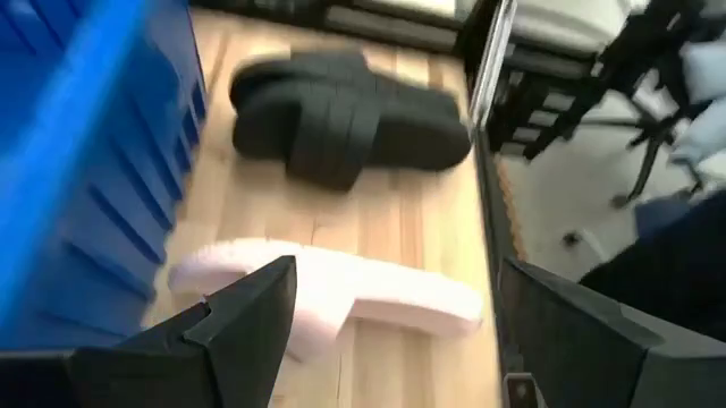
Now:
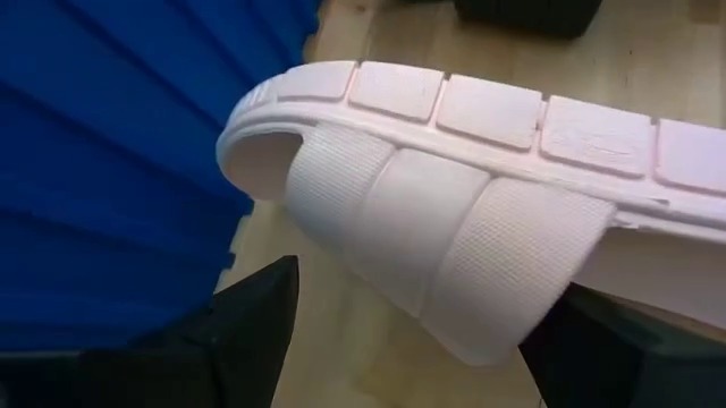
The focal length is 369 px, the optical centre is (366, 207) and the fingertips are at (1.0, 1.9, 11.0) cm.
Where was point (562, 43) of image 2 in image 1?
[342, 193]
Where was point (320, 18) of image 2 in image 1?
[193, 162]
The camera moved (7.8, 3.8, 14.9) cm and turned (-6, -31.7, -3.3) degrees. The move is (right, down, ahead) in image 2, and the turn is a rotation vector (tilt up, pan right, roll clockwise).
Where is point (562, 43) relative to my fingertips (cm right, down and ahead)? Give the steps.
Match in image 1: (342, 193)
Lens distortion: small
With the camera's turn undone = (342, 193) rotated by (6, 31.7, 3.3) degrees = (565, 154)
Disparity in y = 154 - 43 = 111 px
Pixels from centre = 154 - 207 = -53 px
Depth = (focal length · move down - pixels from centre · move ahead) / disparity = (369 · 3.8 - (-53) · 14.9) / 111 = (1402.2 - (-789.7)) / 111 = 2191.9 / 111 = 19.7 cm
Right of the camera ≈ 10.6 cm
Down from the camera ≈ -8.9 cm
From the fingertips = (right, down, depth) - fingertips = (10.6, -8.9, 19.7) - (1.0, 1.9, 11.0) = (9.6, -10.8, 8.7) cm
If I closed now, would that point be between the fingertips? no
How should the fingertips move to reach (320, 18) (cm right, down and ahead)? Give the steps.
Match in image 1: (193, 162)
Lens distortion: small
With the camera's turn undone = (193, 162) rotated by (6, 31.7, 3.3) degrees = (411, 123)
Disparity in y = 123 - 18 = 105 px
Pixels from centre = 123 - 207 = -84 px
Depth = (focal length · move down - pixels from centre · move ahead) / disparity = (369 · 3.8 - (-84) · 14.9) / 105 = (1402.2 - (-1251.6)) / 105 = 2653.8 / 105 = 25.3 cm
Right of the camera = (x - centre x) · depth / focal length = (320 - 366) · 25.3 / 369 = -3.2 cm
Down from the camera = (y - centre y) · depth / focal length = (18 - 207) · 25.3 / 369 = -13.0 cm
From the fingertips = (right, down, depth) - fingertips = (-3.2, -13.0, 25.3) - (1.0, 1.9, 11.0) = (-4.2, -14.9, 14.3) cm
If I closed now, would that point be between the fingertips? no
